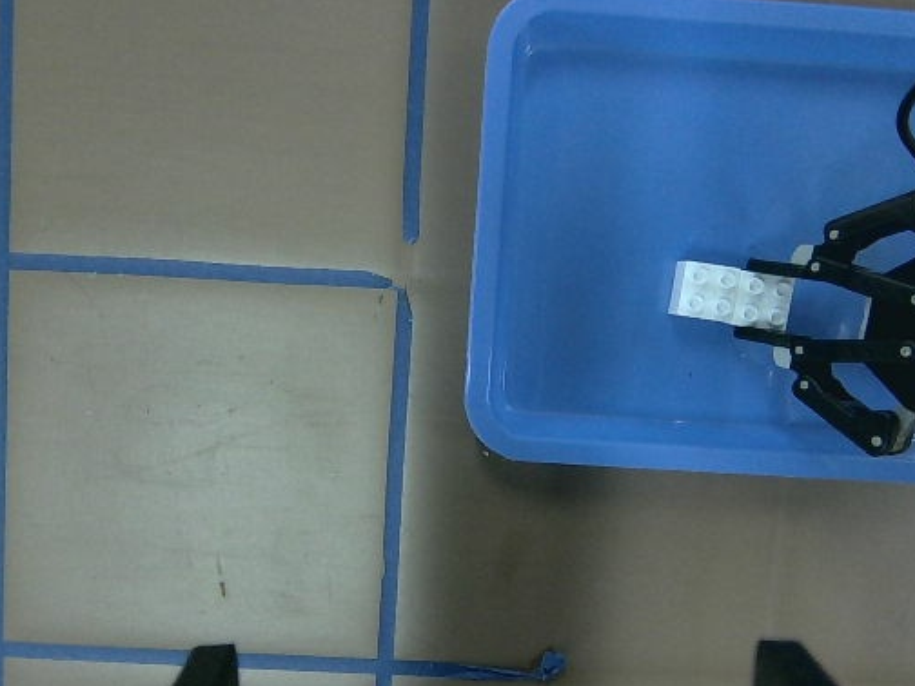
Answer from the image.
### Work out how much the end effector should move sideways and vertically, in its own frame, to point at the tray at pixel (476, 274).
8 millimeters right, 64 millimeters up

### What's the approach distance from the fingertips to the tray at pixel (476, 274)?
318 millimeters

